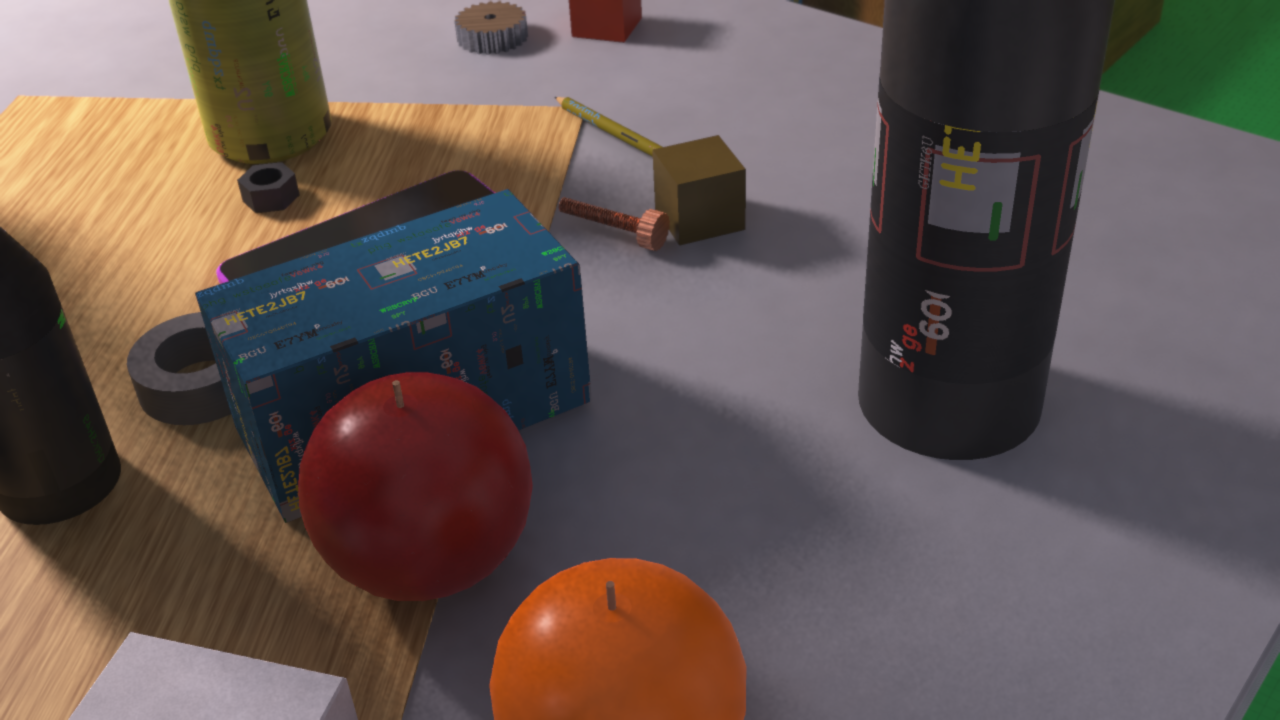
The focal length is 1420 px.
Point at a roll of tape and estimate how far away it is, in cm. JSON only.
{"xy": [171, 388], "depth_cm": 59.4}
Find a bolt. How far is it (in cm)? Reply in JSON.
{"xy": [644, 226], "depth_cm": 68.0}
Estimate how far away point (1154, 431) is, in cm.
57.7
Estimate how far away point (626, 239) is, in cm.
70.1
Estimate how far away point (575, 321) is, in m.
0.574
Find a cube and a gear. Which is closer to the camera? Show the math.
Cube: pixel (700, 189), depth ≈ 67.8 cm
Gear: pixel (491, 27), depth ≈ 85.7 cm
Compare the depths: 67.8 < 85.7
Closer to the camera: cube
